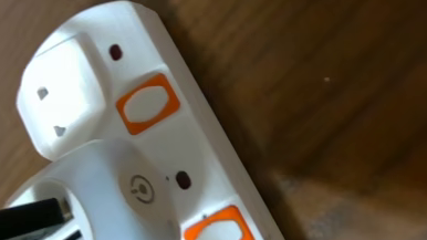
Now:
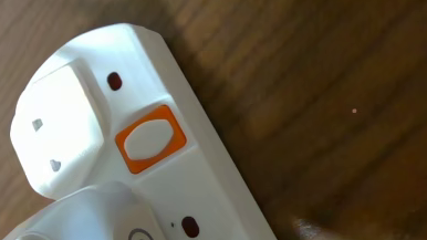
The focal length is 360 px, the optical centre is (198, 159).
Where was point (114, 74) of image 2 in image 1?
[115, 46]
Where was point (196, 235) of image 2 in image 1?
[188, 186]
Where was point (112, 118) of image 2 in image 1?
[113, 85]
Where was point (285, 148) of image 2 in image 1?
[267, 114]
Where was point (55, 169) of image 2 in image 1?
[59, 134]
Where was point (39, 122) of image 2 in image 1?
[44, 91]
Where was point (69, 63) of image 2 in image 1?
[73, 36]
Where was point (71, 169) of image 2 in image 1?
[75, 132]
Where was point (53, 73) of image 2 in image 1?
[58, 46]
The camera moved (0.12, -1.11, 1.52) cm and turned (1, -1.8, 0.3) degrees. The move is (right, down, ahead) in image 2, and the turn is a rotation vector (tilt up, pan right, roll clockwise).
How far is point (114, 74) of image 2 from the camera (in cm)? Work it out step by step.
Match in image 1: (115, 46)
Lens distortion: small
With the camera's turn undone = (115, 46) rotated by (-1, 1.8, -0.3) degrees = (127, 54)
Parallax in y = 54 - 74 = -20 px
Pixels from centre = 54 - 159 = -105 px
Depth = (focal length * move down - pixels from centre * move ahead) / parallax = (360 * (-1.11) - (-105) * 1.52) / (-20) = (-399.6 - (-159.6)) / (-20) = -240 / (-20) = 12.0 cm
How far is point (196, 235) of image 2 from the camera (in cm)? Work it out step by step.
Match in image 1: (188, 186)
Lens distortion: small
With the camera's turn undone = (188, 186) rotated by (-1, 1.8, -0.3) degrees = (199, 192)
Parallax in y = 192 - 235 = -43 px
Pixels from centre = 192 - 159 = 33 px
Depth = (focal length * move down - pixels from centre * move ahead) / parallax = (360 * (-1.11) - 33 * 1.52) / (-43) = (-399.6 - 50.16) / (-43) = -449.76 / (-43) = 10.5 cm
